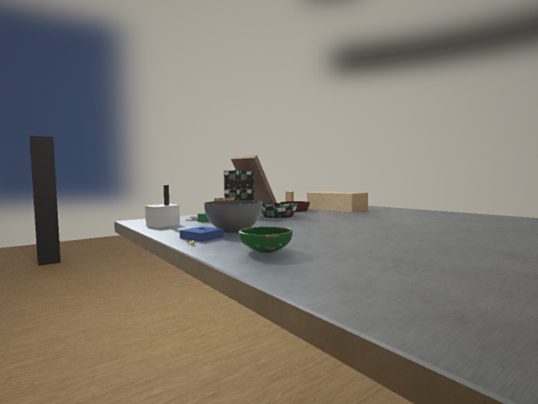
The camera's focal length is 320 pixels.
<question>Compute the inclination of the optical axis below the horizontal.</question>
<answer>4 degrees</answer>
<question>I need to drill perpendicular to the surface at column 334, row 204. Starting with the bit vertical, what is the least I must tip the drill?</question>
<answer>90 degrees</answer>
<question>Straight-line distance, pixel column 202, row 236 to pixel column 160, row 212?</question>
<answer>22.2 centimeters</answer>
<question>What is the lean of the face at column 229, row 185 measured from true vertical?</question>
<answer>0 degrees</answer>
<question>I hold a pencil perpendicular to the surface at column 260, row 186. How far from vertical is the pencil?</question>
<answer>56 degrees</answer>
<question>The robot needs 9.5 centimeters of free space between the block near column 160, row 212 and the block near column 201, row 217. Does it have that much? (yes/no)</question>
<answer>No</answer>
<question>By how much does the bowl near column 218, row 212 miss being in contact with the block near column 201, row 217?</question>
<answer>10.1 centimeters</answer>
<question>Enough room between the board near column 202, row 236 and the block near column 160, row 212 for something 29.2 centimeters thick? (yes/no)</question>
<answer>No</answer>
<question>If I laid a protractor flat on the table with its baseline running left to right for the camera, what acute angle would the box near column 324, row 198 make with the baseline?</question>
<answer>47 degrees</answer>
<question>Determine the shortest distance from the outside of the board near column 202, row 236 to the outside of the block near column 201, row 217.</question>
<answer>17.0 centimeters</answer>
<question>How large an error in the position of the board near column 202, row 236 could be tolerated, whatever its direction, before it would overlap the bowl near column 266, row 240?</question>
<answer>9.5 centimeters</answer>
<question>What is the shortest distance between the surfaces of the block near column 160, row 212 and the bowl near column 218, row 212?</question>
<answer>11.3 centimeters</answer>
